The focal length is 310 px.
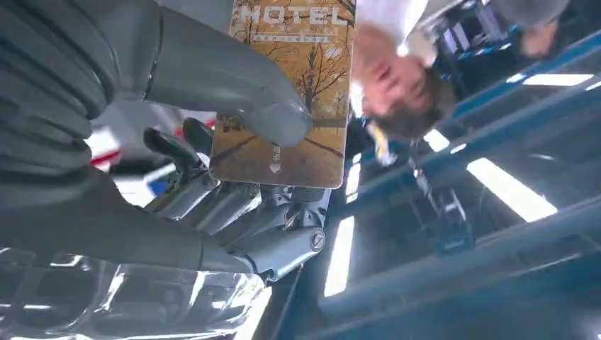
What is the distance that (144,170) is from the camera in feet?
3.927
